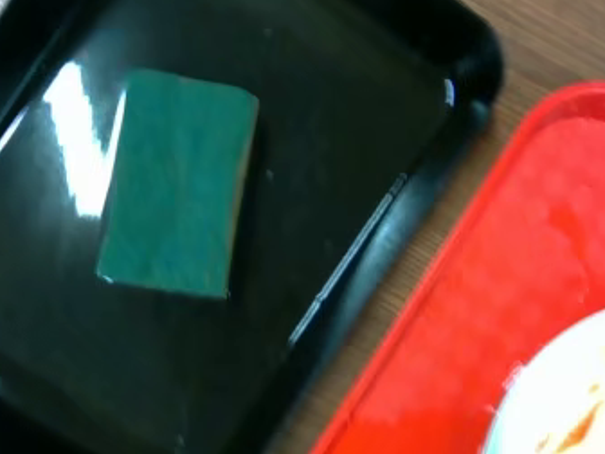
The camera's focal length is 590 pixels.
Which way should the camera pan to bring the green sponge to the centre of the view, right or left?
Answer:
left
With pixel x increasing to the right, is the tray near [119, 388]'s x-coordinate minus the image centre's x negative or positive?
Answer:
negative
